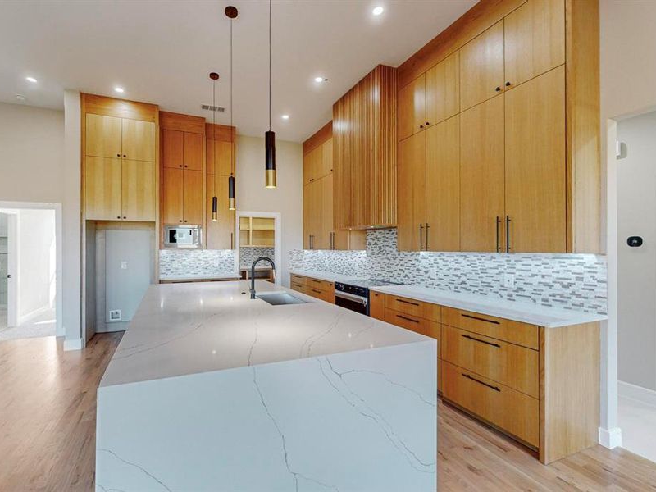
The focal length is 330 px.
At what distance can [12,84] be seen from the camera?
4.13 meters

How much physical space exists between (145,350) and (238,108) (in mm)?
4360

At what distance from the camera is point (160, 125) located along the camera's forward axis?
5.05 m

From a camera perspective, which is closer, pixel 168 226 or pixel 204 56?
pixel 204 56

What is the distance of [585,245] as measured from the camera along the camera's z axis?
89.0 inches

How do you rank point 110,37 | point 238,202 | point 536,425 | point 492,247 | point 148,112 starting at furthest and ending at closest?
point 238,202 > point 148,112 > point 110,37 > point 492,247 > point 536,425

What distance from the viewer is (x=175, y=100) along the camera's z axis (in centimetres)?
468

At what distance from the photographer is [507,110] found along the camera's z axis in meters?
2.62

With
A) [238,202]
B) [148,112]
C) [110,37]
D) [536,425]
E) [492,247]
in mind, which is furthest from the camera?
[238,202]

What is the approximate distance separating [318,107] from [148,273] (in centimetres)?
379

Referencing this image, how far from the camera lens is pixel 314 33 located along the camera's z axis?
3.19 m

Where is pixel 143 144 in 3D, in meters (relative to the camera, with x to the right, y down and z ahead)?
(-2.67, -1.46, 4.75)

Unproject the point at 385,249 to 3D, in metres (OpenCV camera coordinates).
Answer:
(0.78, 0.05, 4.54)

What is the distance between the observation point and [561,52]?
2265 mm

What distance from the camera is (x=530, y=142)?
8.10ft

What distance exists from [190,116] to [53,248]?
542 cm

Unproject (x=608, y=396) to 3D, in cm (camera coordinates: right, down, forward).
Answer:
(189, 102, 230)

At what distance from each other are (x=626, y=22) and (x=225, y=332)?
10.4 ft

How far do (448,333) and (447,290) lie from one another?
2.69 feet

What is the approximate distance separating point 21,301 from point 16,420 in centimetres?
460

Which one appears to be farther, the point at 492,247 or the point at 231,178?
the point at 231,178

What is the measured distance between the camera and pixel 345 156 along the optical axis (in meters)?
4.58

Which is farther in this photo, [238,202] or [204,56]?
[238,202]
